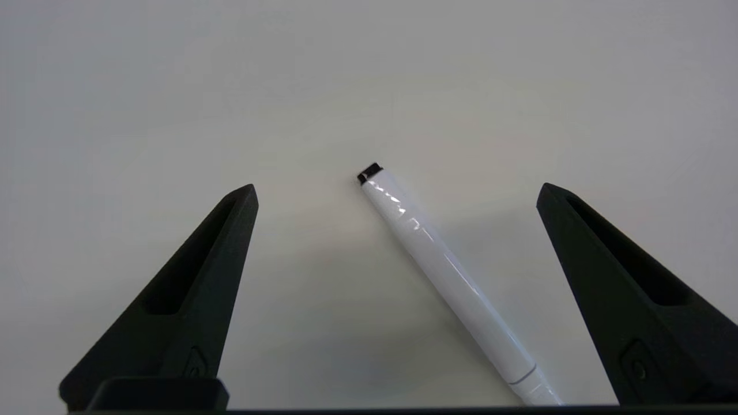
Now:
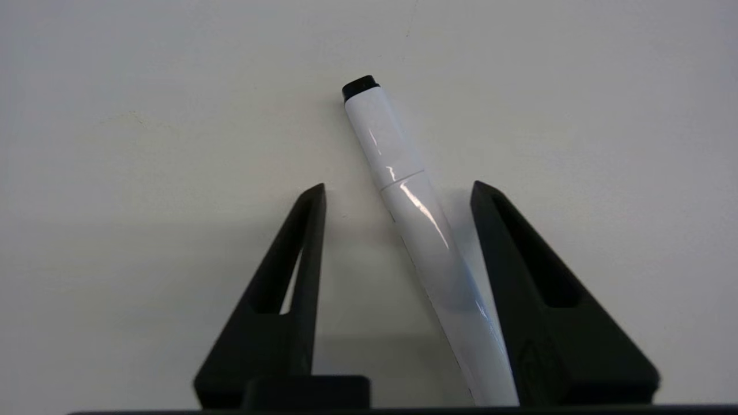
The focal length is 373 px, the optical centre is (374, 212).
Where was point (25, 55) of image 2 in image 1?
[118, 193]
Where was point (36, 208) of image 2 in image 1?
hidden
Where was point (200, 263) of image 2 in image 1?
[282, 313]
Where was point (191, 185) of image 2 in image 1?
[260, 260]
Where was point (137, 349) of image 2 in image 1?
[253, 383]
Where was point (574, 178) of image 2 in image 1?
[530, 191]
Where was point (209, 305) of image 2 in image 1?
[295, 341]
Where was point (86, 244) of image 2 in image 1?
hidden
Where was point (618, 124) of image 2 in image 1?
[553, 144]
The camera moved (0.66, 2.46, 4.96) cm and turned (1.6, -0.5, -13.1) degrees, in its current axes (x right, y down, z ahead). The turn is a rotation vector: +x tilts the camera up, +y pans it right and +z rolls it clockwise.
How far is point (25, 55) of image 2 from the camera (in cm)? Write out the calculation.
In image 1: (118, 193)
Lens distortion: small
Without the rotation = (118, 193) rotated by (-1.6, 0.5, 13.1) degrees = (133, 147)
Disparity in x = 133 - 25 = 108 px
Pixels from centre = 133 - 374 = -241 px
Depth = (focal length × move right - pixels from centre × move ahead) / disparity = (373 × 0.66 - (-241) × 4.96) / 108 = (246.18 - (-1195.36)) / 108 = 1441.54 / 108 = 13.3 cm
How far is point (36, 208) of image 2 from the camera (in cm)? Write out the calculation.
In image 1: hidden, so can't triangulate
Depth ≈ 12.9 cm
